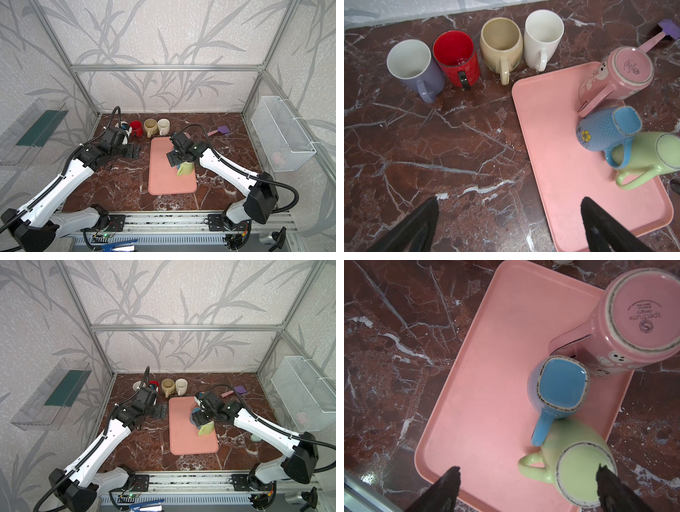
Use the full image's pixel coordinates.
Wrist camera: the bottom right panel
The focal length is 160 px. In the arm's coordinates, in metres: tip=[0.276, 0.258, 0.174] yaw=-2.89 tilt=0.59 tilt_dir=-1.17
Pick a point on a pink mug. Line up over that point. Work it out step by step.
Pink mug: at (649, 310)
Where the gripper would land: (532, 438)
Offset right in the image ≈ 0.112 m
Offset up in the image ≈ 0.120 m
Image right, in the arm's axes = (cos(yaw), sin(yaw)) = (cos(-2.89), sin(-2.89)) = (-0.969, -0.249)
Image up, in the arm's axes = (-sin(yaw), cos(yaw)) = (0.249, -0.969)
Move = offset right · image right + offset up · image up = 0.112 · (-0.969, -0.249) + 0.120 · (0.249, -0.969) = (-0.079, -0.144) m
Goal = tip + move = (0.276, 0.258) + (-0.079, -0.144) = (0.197, 0.114) m
Length of the move = √((-0.079)² + (-0.144)²) = 0.164 m
Already lined up (within 0.02 m)? 0.164 ≥ 0.02, so no
